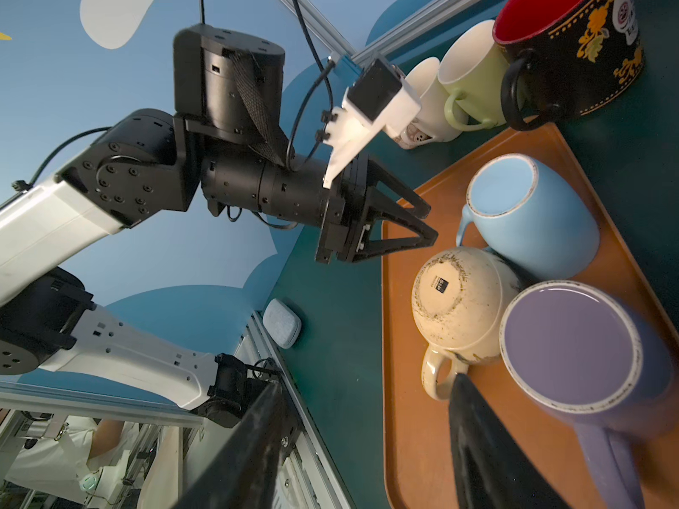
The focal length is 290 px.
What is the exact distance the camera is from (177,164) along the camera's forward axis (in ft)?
0.715

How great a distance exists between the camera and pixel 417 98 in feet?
0.600

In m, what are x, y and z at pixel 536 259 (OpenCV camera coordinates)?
(0.167, 0.003, 0.236)

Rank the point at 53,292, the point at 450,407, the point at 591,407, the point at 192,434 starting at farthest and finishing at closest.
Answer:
the point at 192,434 > the point at 53,292 > the point at 591,407 > the point at 450,407

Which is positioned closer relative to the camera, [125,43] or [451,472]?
[451,472]

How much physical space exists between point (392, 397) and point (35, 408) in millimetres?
770

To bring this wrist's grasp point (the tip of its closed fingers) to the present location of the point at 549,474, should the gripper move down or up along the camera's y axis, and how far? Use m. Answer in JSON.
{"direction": "down", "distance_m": 0.113}

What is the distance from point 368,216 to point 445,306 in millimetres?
98

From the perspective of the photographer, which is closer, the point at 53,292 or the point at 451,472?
the point at 451,472

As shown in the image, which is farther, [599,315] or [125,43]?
[125,43]

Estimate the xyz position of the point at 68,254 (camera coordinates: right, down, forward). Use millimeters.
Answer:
(-245, -1, 271)

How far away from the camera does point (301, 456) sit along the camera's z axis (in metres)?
0.457

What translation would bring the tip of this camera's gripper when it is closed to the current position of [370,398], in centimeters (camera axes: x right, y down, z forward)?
(3.9, 13.3, 29.2)

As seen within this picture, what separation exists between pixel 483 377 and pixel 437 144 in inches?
13.66

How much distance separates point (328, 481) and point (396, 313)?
222 millimetres

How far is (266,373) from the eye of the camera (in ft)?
1.969

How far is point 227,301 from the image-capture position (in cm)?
80.2

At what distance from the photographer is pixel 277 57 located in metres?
0.193

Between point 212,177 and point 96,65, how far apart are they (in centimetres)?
59.7

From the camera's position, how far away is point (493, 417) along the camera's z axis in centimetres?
7.8

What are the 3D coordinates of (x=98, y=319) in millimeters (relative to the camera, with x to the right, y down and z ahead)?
(-308, 77, 390)

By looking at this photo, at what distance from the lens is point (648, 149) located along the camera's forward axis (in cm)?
23.8

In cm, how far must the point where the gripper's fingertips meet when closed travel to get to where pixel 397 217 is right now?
16.4

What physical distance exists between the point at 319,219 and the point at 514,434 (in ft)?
0.782

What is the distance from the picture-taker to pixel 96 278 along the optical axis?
2.172 feet

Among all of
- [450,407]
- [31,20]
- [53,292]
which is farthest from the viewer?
[31,20]

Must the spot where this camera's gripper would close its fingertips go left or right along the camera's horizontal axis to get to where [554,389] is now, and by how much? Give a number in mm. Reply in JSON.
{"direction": "right", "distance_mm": 122}
